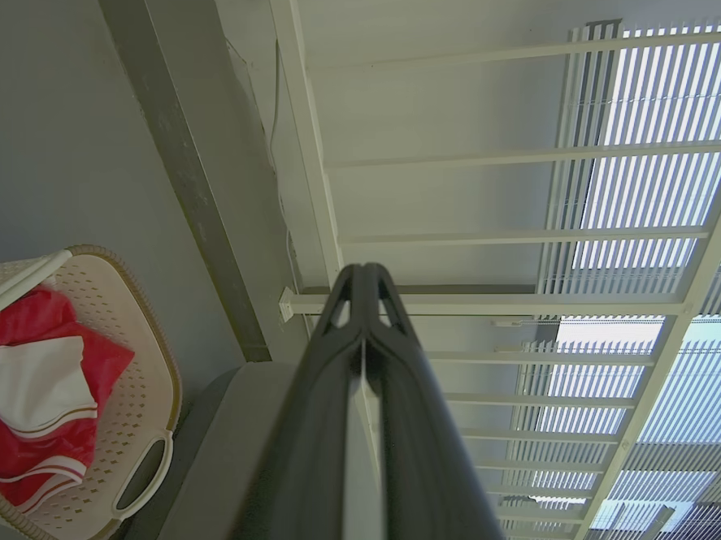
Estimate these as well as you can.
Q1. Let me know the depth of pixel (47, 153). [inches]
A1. I'd estimate 19 in.

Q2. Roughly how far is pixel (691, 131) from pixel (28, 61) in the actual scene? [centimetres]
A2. Around 118 cm, point to point.

